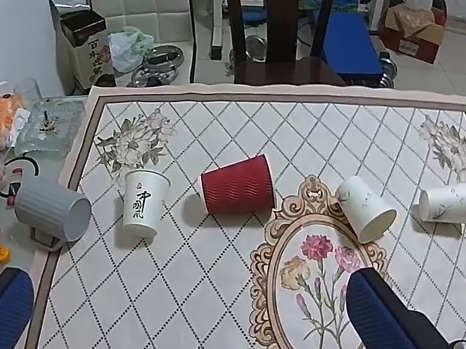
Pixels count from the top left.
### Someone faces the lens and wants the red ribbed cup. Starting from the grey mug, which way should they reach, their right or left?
Left.

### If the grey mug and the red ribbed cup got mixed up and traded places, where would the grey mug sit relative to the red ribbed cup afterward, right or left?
Right.

